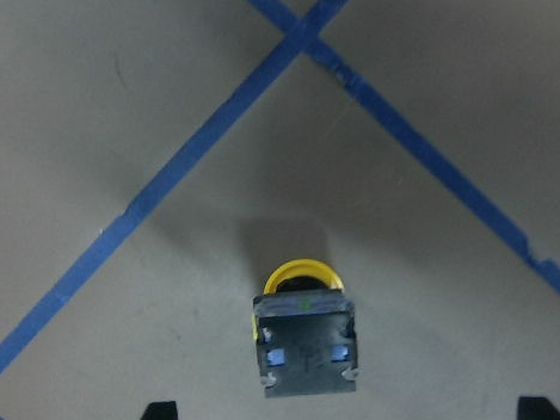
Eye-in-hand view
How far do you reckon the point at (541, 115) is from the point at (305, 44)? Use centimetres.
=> 11.5
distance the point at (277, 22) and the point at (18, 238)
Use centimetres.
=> 15.7
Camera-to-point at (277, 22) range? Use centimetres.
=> 25.3
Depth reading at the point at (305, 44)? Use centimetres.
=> 25.4
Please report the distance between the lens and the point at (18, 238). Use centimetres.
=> 26.5
